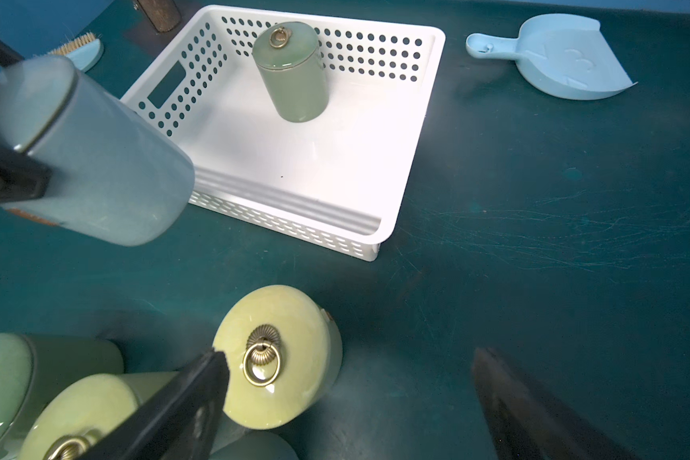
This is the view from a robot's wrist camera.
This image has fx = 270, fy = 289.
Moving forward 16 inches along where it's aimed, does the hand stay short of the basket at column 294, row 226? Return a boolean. False
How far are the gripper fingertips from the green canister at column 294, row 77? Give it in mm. Around 309 millimetres, I'd say.
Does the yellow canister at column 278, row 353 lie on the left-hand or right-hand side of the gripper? It's left for the yellow canister at column 278, row 353.
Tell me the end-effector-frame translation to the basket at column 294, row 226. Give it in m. In the end effector's own frame, reaching the basket at column 294, row 226 takes a move of 0.052 metres to the left, 0.036 metres down and 0.170 metres forward.
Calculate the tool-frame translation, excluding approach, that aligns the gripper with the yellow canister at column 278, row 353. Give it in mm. The gripper should go 44 millimetres to the left and 61 millimetres down.
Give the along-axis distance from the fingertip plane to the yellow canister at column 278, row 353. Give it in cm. Estimated 5.4 centimetres.
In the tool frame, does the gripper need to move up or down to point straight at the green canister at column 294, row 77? To aim directly at the green canister at column 294, row 77, the end effector must shift, in its own frame, up.
